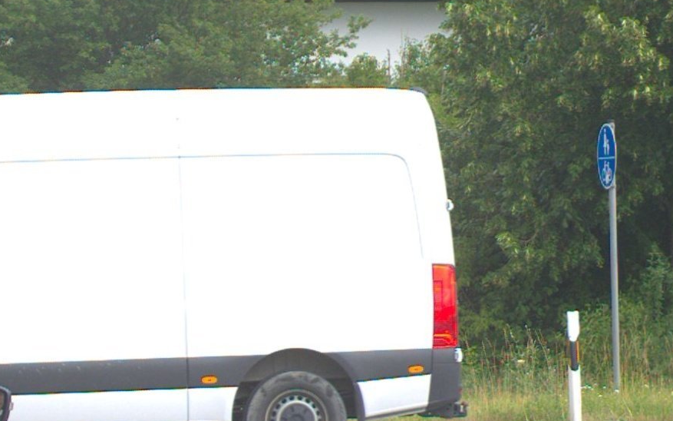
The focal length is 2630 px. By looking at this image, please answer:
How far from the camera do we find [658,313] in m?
29.4

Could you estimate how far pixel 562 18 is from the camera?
102ft

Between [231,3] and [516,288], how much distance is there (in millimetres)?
18231

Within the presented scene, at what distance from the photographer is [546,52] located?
106ft

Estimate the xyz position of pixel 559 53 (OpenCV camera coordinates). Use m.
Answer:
(2.51, -1.76, 29.66)

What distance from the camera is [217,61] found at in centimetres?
3563

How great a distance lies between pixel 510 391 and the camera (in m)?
18.0

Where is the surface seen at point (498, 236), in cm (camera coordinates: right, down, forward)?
(111, 17, 1808)

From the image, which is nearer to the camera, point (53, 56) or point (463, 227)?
point (463, 227)

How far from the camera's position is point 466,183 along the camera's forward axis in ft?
59.4

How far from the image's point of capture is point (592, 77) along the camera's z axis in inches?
1165

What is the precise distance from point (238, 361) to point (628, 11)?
1255 cm

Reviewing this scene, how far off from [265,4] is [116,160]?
19.2 metres

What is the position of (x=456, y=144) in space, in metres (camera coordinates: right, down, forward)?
(0.83, -0.45, 18.15)

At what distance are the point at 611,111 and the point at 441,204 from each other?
1192cm

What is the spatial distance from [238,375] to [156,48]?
18.1 metres

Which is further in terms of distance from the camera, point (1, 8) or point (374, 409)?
point (1, 8)

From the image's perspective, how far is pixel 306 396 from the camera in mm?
17824

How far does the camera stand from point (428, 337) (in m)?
17.9

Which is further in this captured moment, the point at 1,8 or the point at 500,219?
the point at 1,8

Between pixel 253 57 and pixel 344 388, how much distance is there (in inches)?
788
